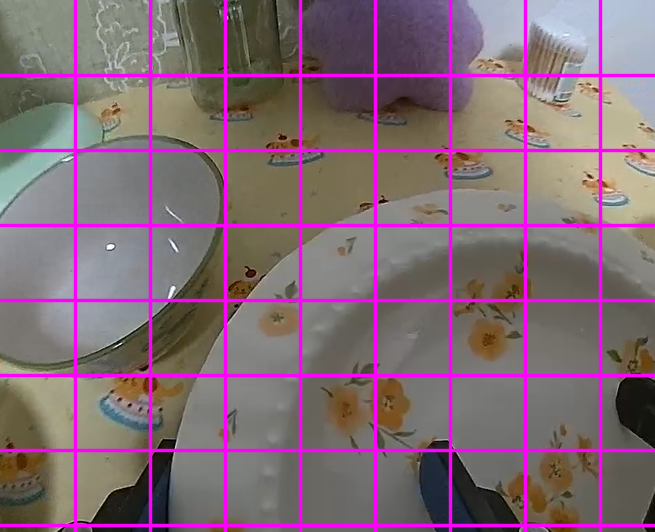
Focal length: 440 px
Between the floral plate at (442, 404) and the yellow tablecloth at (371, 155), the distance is 20.0 cm.
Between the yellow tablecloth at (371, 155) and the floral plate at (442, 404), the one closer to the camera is the floral plate.
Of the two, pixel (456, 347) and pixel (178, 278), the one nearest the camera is pixel (456, 347).
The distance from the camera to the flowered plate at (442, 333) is 13.9 cm.
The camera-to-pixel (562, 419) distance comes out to 12.7 cm.
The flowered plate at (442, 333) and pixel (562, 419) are 5.3 cm apart.
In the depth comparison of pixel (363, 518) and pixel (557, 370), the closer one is pixel (363, 518).
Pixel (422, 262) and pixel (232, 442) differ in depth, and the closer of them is pixel (232, 442).
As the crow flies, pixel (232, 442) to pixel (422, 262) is 7.8 cm.
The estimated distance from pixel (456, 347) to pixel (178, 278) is 13.4 cm.
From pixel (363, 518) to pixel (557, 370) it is 8.4 cm.
